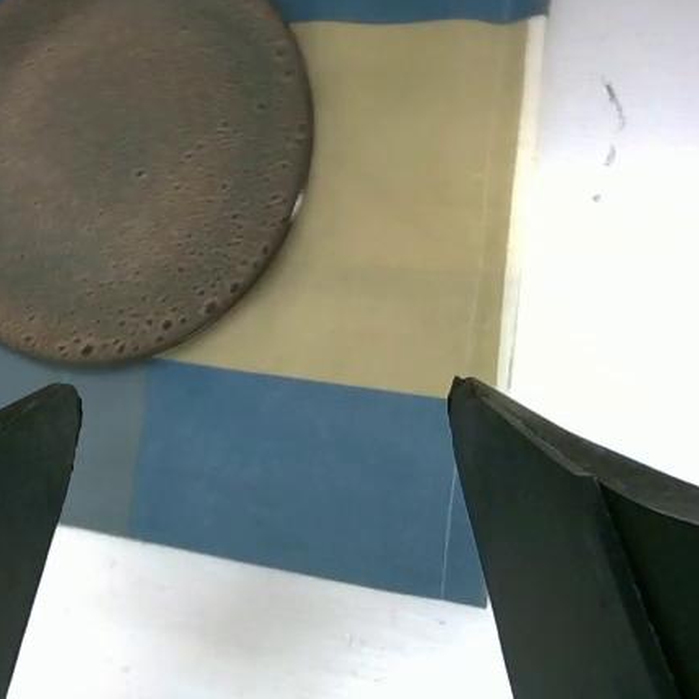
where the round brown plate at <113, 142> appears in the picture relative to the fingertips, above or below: above
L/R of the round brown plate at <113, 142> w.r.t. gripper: left
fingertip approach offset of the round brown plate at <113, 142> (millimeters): 227
